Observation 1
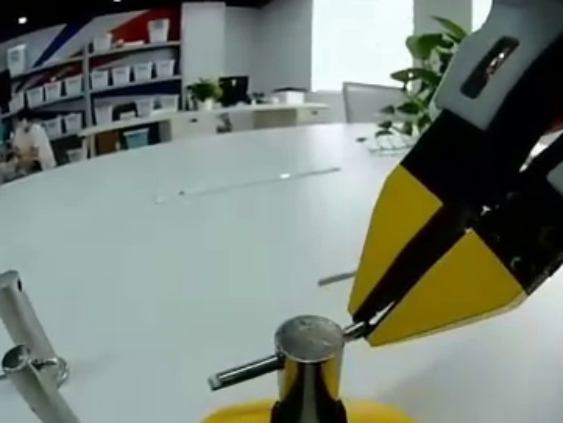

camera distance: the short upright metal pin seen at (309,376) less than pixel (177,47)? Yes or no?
Yes.

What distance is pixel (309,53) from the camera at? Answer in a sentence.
Relative to the camera, pixel (309,53) sits at a depth of 4.22 m.

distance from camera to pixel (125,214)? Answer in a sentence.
From where the picture was taken, pixel (125,214) is about 0.38 m away.

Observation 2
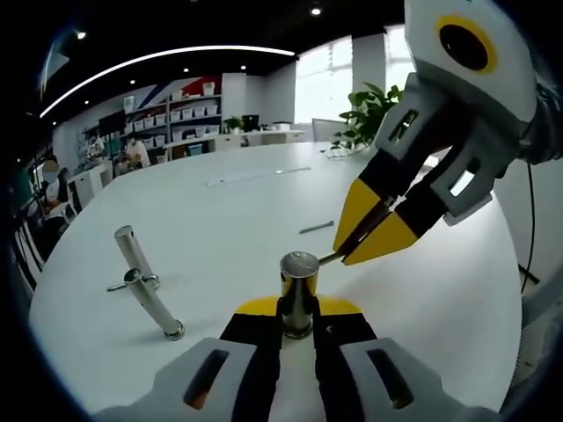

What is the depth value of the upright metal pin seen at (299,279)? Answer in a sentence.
The scene depth at the upright metal pin seen at (299,279) is 0.09 m.

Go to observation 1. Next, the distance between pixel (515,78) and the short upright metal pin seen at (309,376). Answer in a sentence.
The Euclidean distance from pixel (515,78) to the short upright metal pin seen at (309,376) measures 0.10 m.

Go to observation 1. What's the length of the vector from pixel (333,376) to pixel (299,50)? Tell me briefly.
The distance of pixel (333,376) from pixel (299,50) is about 4.95 m.

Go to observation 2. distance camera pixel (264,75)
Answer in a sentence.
The estimated depth of pixel (264,75) from the camera is 4.48 m.

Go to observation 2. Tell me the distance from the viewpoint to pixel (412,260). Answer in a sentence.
The estimated depth of pixel (412,260) from the camera is 0.18 m.

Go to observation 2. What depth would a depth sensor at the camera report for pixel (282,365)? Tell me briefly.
In camera coordinates, pixel (282,365) has a depth of 0.09 m.

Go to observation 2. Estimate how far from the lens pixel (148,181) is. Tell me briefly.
Along the camera's viewing axis, pixel (148,181) is 0.46 m out.

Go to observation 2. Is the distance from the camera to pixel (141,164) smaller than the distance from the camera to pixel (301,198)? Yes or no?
No.

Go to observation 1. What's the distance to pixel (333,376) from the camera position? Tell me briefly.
The scene depth at pixel (333,376) is 0.09 m.

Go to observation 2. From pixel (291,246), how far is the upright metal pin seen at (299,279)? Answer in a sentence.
The actual distance between pixel (291,246) and the upright metal pin seen at (299,279) is close to 0.12 m.

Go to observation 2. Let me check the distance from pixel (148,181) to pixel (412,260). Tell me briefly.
Between pixel (148,181) and pixel (412,260), the distance is 0.69 m.

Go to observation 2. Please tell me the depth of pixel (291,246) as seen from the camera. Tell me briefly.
In camera coordinates, pixel (291,246) has a depth of 0.21 m.

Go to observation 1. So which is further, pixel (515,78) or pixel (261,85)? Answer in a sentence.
Comparing how far pixel (515,78) and pixel (261,85) are from the camera, the farther is pixel (261,85).

